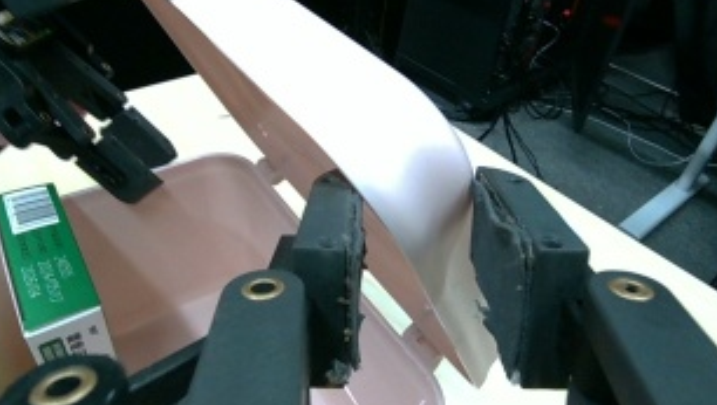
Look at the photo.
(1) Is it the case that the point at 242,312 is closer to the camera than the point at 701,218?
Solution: yes
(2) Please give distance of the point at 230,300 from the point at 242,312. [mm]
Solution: approx. 3 millimetres
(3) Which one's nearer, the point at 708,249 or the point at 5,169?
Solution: the point at 5,169
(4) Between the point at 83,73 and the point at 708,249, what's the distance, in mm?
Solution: approx. 1629 millimetres
